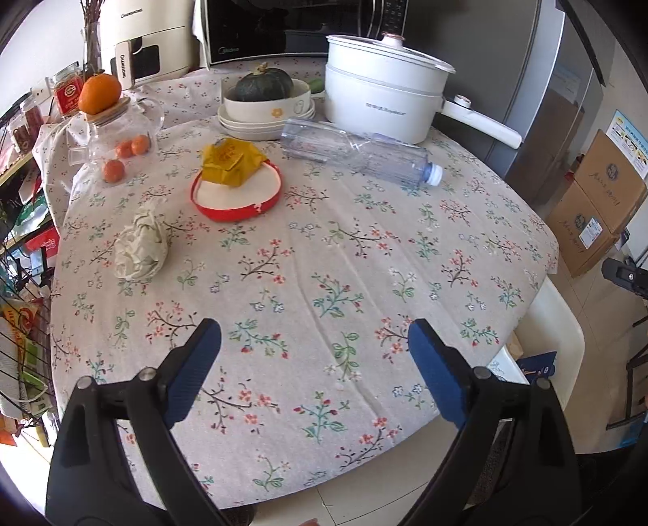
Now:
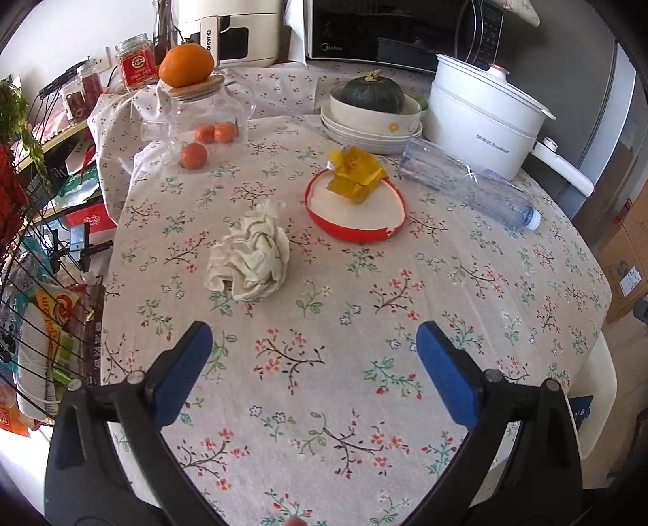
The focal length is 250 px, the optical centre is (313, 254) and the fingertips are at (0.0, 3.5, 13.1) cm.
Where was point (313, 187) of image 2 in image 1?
[200, 180]
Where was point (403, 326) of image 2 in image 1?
[268, 290]
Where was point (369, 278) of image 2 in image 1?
[239, 250]
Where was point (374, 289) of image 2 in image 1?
[243, 259]
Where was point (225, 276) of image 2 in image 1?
[124, 263]
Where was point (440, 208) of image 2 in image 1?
[323, 179]
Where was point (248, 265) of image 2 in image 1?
[133, 251]
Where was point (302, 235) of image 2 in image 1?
[188, 223]
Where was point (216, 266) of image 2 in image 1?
[119, 258]
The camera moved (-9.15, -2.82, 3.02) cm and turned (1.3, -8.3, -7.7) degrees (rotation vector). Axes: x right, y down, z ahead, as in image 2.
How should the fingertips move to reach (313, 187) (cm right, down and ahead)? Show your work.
Match in image 1: (200, 180)
Lens distortion: too large to triangulate
Estimated depth ≈ 28.9 cm
Right of the camera ≈ 0.0 cm
Down from the camera ≈ -8.1 cm
Offset = (right, down, depth) − fingertips = (0.0, -8.1, 28.9) − (0.0, 3.5, 13.1) = (0.0, -11.6, 15.8) cm
Between the fingers? no
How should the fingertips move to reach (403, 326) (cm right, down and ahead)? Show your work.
Match in image 1: (268, 290)
Lens distortion: too large to triangulate
Estimated depth ≈ 20.1 cm
Right of the camera ≈ 7.9 cm
Down from the camera ≈ 6.3 cm
Offset = (right, down, depth) − fingertips = (7.9, 6.3, 20.1) − (0.0, 3.5, 13.1) = (7.9, 2.8, 7.0) cm
Between the fingers? no
